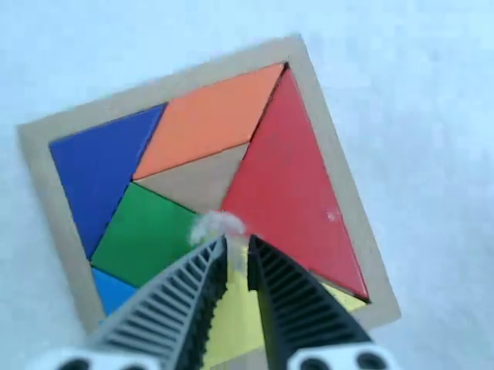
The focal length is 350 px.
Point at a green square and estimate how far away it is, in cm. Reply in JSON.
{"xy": [142, 235], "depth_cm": 12.8}
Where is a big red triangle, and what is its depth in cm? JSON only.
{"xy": [289, 193], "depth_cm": 12.9}
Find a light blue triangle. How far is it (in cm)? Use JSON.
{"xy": [113, 290], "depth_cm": 12.9}
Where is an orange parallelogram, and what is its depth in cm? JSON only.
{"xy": [208, 120], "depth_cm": 12.8}
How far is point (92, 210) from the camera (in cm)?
12.7
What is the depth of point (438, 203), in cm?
14.0
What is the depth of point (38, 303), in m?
0.13
